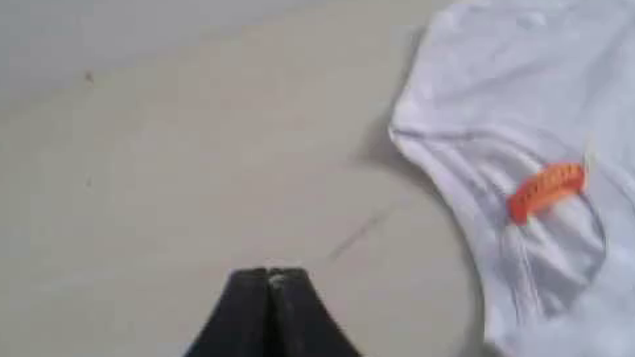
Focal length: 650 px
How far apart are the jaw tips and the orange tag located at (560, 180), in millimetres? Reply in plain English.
Close to 288 millimetres.
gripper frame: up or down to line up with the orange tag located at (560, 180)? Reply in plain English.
Shift down.
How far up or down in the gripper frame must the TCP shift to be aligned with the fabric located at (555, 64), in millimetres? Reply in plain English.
It's 38 millimetres down in the gripper's frame.
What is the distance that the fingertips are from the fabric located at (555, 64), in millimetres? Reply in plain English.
Around 414 millimetres, I'd say.
